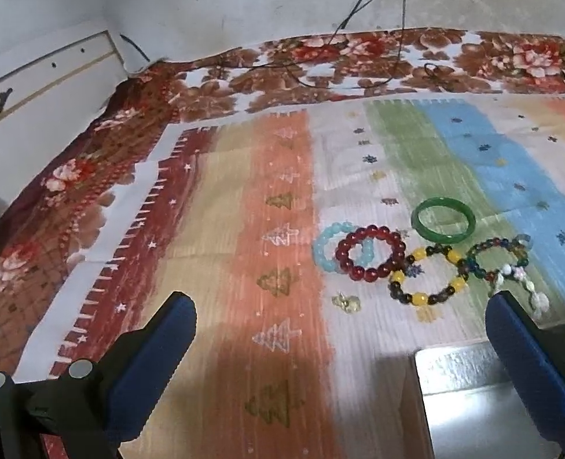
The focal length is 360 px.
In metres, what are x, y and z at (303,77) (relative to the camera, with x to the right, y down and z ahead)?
(0.044, -0.382, 0.844)

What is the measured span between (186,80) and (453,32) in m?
0.807

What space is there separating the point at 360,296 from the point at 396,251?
2.75 inches

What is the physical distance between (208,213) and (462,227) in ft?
1.036

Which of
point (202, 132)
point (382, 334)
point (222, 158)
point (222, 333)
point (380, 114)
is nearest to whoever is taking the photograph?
point (382, 334)

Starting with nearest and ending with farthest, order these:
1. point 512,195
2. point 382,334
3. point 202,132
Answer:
point 382,334, point 512,195, point 202,132

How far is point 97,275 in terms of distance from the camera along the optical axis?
38.9cm

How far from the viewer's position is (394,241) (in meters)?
0.365

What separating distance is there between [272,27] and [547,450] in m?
1.187

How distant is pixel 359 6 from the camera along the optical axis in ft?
3.050

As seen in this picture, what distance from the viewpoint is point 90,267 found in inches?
15.85

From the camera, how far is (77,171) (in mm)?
621

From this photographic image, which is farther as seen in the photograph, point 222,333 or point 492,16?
point 492,16

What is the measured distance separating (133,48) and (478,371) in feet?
4.325

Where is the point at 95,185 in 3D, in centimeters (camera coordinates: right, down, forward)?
(-33.8, -7.0, 57.3)

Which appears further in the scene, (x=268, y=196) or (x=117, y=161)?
(x=117, y=161)

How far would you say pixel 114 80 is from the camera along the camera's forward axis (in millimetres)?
1003

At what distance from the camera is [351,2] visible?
923 mm

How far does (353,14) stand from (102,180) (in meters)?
0.873

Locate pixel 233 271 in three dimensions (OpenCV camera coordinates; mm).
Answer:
(-52, 44, 370)

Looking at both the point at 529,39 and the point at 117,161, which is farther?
the point at 529,39

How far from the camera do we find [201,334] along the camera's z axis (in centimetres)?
30.8

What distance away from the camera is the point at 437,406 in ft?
0.706
